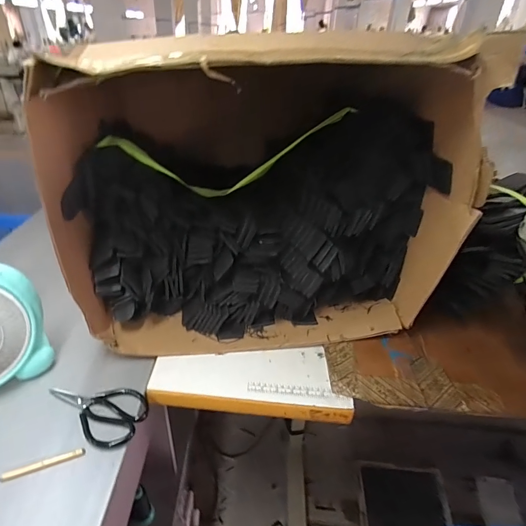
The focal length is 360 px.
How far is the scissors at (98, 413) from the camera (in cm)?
59.9
